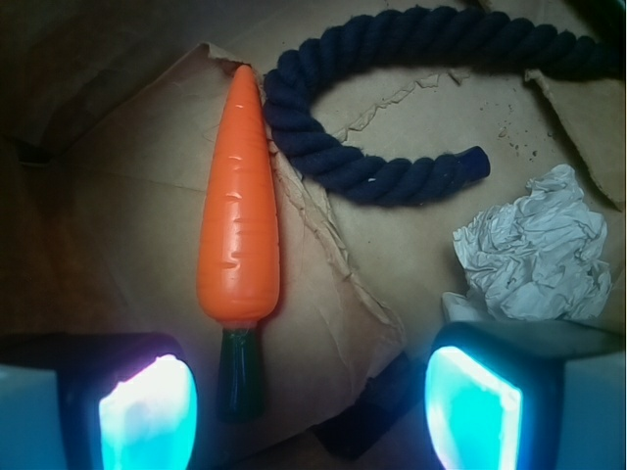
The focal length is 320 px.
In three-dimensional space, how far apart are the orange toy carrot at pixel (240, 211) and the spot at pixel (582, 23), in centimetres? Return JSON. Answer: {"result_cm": 18.4}
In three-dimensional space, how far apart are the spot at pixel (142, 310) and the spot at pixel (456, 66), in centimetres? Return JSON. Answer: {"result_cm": 17.9}
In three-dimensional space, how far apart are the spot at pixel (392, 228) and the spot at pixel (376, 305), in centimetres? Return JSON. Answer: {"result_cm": 3.2}
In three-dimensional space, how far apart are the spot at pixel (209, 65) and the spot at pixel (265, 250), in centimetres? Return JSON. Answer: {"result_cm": 9.3}
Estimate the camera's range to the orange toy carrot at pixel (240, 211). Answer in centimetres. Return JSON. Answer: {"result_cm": 11.9}
